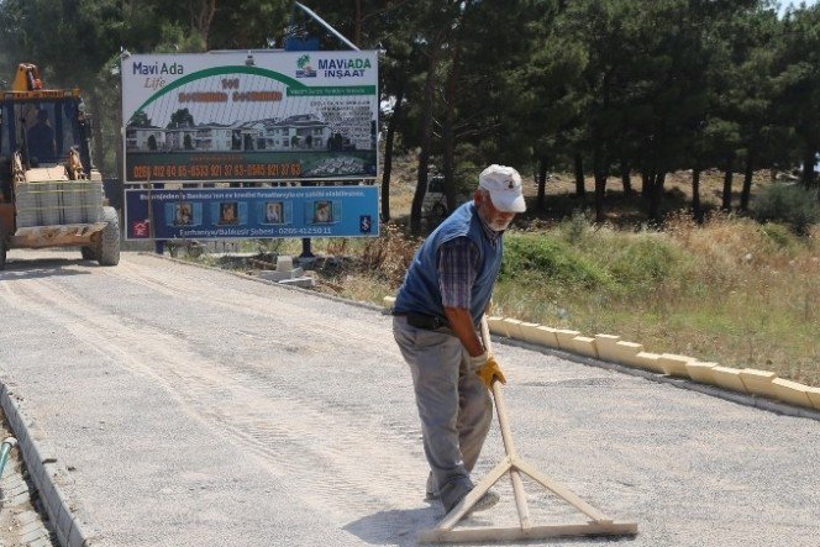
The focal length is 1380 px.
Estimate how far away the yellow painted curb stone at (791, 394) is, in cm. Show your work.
Opposite edges: (770, 391), (812, 403)
Actual size ≈ 31.5 cm
Size in pixels = √((812 - 770)² + (403 - 391)²) = 44 px
Depth = focal length · actual size / size in pixels = 1380 · 31.5 / 44 = 988.0 cm
